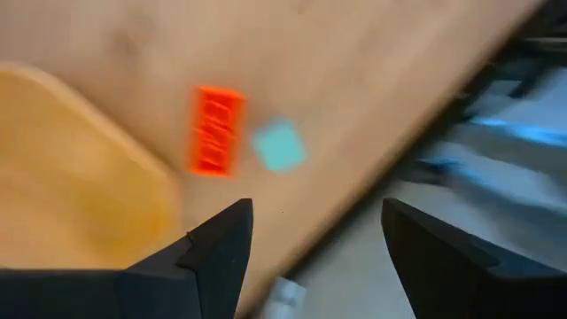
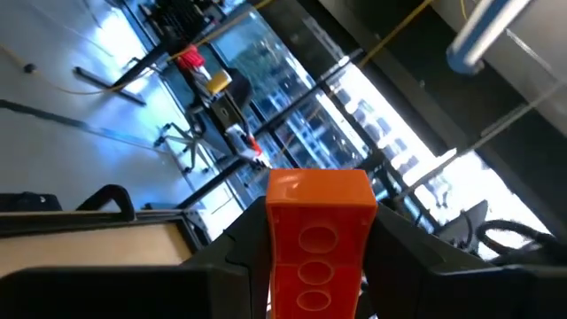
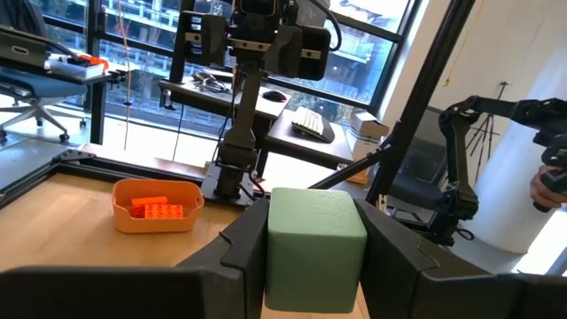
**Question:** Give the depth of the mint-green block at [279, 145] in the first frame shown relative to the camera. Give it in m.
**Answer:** 0.213

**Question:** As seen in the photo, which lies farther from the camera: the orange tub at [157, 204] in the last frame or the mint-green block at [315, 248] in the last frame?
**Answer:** orange tub

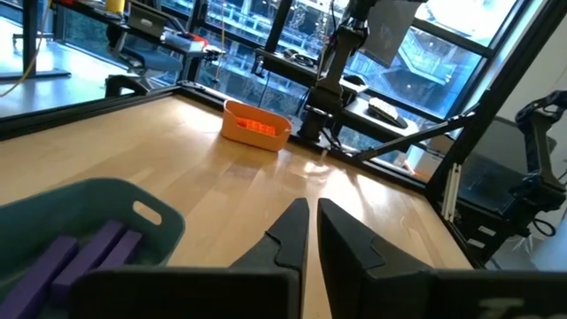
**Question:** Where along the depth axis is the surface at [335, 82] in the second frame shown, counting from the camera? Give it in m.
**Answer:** 3.522

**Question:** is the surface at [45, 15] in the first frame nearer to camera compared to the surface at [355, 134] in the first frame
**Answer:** yes

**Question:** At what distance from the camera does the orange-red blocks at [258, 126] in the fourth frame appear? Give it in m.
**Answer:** 0.630

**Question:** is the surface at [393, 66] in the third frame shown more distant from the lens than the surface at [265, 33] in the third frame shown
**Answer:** yes

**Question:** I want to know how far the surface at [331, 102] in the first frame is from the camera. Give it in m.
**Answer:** 0.237

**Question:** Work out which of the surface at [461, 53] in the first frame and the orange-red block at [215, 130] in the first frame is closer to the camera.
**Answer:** orange-red block at [215, 130] in the first frame

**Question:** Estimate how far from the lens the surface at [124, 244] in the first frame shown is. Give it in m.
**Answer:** 0.214

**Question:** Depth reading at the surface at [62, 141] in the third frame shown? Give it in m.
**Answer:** 2.438

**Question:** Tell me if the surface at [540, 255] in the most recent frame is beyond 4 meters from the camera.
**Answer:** no

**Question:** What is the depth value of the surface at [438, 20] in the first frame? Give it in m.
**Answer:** 0.228

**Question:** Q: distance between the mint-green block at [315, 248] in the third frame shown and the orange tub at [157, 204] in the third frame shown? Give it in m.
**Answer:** 0.536

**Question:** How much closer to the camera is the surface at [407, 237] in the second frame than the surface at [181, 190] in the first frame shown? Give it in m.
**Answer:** 0.168

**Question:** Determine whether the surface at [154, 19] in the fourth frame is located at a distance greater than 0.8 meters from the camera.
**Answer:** yes

